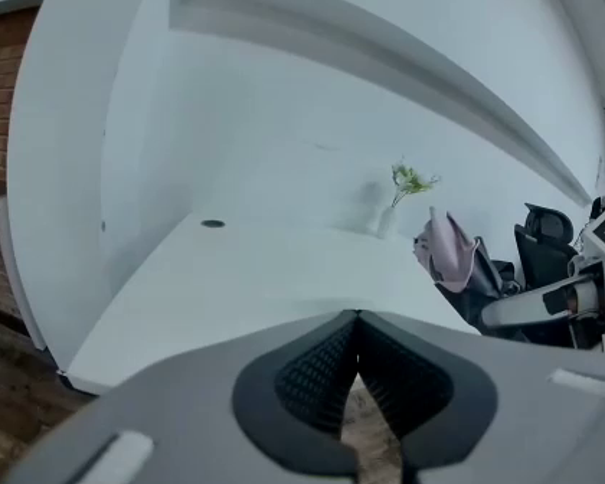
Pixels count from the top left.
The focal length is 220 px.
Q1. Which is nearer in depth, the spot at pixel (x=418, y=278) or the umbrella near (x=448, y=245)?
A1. umbrella near (x=448, y=245)

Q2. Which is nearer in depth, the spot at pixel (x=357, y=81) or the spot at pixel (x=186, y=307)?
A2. spot at pixel (x=186, y=307)

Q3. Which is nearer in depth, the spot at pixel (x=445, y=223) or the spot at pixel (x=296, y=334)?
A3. spot at pixel (x=296, y=334)

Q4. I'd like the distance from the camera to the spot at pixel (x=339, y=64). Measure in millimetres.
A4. 579

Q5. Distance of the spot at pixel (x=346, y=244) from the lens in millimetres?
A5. 663

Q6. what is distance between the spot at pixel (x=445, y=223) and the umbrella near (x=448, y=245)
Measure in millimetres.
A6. 30

